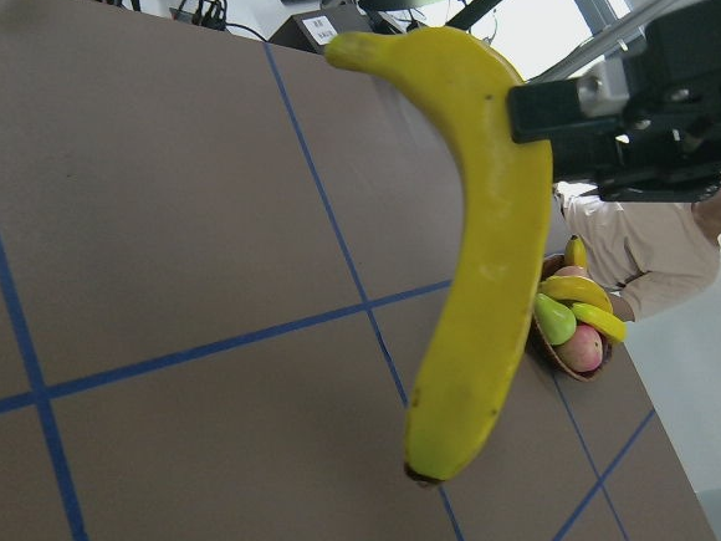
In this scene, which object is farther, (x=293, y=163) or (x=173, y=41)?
(x=293, y=163)

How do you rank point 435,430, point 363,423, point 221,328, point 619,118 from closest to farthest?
point 619,118 < point 435,430 < point 221,328 < point 363,423

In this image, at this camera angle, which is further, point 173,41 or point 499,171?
point 173,41

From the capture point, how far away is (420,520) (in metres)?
0.651

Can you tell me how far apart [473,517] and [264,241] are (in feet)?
1.391

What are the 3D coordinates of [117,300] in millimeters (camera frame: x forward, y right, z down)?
(499, -211, 26)

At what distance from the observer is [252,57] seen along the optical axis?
0.767 m

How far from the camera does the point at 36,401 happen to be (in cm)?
42.3

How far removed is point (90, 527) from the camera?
0.416m

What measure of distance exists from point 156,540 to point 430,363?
0.315 m

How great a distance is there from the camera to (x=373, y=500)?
2.013 feet

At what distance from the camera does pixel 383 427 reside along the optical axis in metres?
0.668

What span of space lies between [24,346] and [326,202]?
41.4 cm

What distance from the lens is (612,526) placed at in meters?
0.953

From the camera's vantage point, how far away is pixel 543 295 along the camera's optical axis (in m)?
0.990

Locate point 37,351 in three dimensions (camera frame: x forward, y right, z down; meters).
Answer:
(0.437, -0.246, 0.062)

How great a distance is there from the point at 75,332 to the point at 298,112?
1.471ft

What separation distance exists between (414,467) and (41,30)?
0.545m

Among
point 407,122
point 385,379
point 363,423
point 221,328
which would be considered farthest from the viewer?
point 407,122

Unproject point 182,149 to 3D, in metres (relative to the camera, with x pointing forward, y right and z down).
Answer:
(0.617, -0.192, -0.130)

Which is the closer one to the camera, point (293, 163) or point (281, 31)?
point (293, 163)

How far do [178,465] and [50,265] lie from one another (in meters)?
0.196

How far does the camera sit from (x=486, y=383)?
24.4cm
